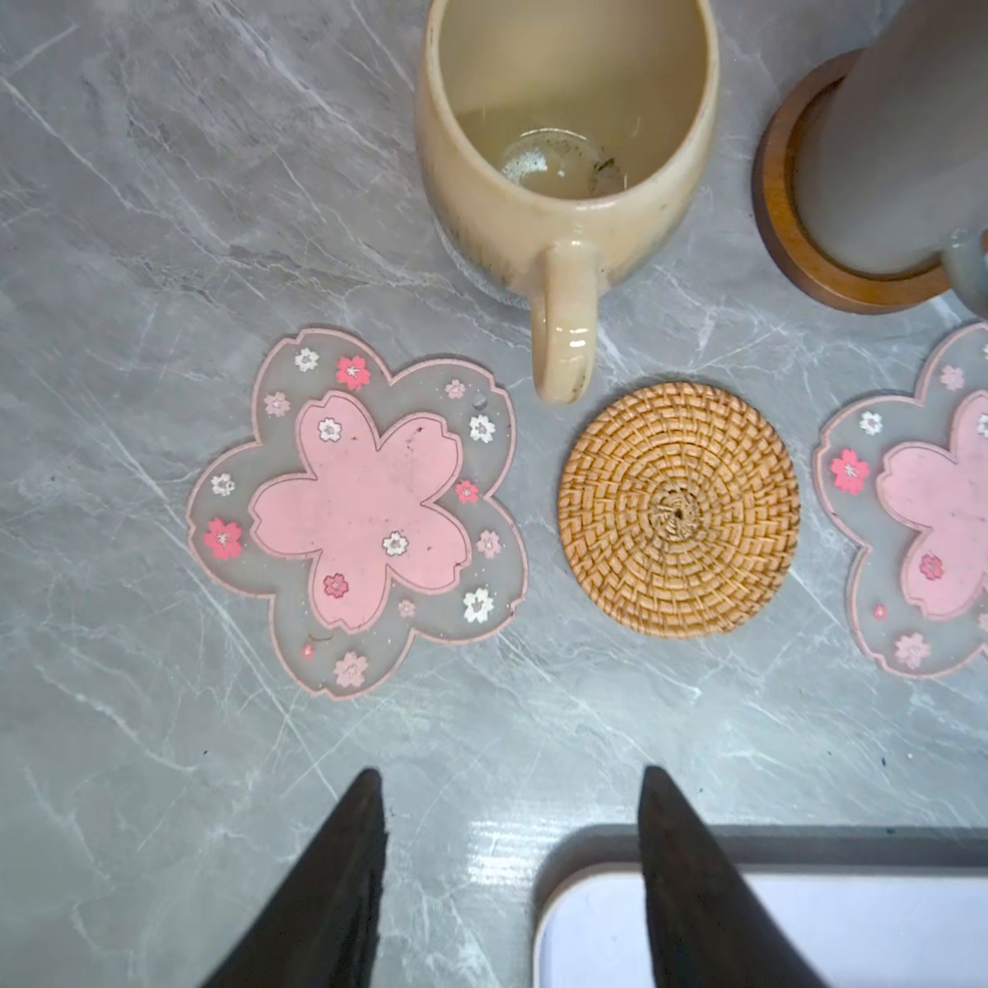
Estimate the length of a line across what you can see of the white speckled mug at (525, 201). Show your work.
Physical size ≈ 8.3 cm
Endpoints: (431, 201), (689, 201)
Size in the image = 689 - 431 = 258 px
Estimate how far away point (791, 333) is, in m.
0.255
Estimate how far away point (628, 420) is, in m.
0.248
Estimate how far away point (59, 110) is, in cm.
25.4
